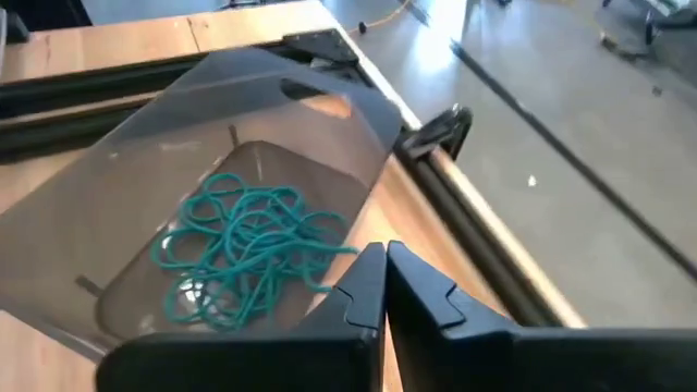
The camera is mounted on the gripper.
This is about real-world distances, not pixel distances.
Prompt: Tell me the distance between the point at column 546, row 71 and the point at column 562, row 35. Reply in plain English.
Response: Somewhere around 52.7 centimetres.

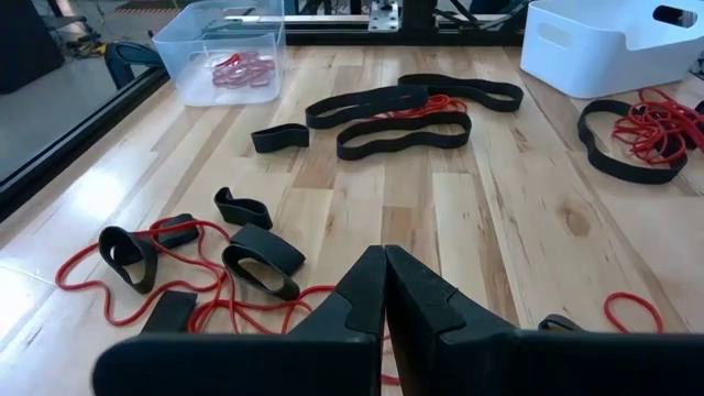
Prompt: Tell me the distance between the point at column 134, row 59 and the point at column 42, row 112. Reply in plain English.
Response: Somewhere around 253.2 centimetres.

